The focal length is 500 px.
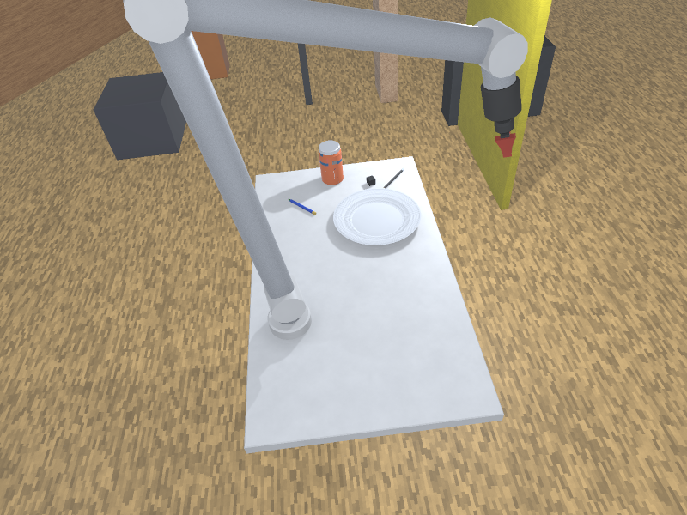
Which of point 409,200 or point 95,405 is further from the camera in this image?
point 95,405

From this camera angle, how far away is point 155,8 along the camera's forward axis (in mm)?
656

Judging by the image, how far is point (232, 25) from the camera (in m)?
0.719

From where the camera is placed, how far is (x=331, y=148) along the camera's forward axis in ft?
5.097

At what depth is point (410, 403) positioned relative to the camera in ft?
3.517

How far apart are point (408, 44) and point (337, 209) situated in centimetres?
72.4

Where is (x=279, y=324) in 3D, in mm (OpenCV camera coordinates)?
(-155, 163, 1204)

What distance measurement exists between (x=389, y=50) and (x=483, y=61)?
0.659 feet

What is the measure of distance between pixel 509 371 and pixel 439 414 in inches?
38.82

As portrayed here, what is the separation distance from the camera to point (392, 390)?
1097 mm

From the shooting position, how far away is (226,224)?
2670mm

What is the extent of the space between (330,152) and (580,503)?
4.469 feet

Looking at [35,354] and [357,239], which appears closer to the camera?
[357,239]

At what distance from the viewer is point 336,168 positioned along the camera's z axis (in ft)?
5.216

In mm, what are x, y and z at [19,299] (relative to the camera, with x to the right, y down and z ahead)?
(-1555, 204, 2389)

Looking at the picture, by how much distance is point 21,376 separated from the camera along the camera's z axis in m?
2.077

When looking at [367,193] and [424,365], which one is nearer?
[424,365]
